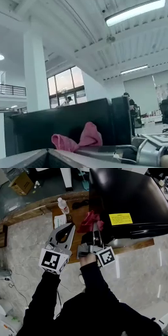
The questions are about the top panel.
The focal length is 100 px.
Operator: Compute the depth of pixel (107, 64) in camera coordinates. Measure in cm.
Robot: 425.5 centimetres
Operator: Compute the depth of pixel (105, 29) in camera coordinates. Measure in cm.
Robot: 231.8 centimetres
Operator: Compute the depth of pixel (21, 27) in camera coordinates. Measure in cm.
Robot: 130.6 centimetres
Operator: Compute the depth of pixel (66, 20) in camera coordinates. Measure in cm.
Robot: 182.4 centimetres
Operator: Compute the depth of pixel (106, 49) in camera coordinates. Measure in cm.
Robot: 318.0 centimetres
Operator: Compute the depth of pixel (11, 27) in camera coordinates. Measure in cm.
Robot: 121.0 centimetres
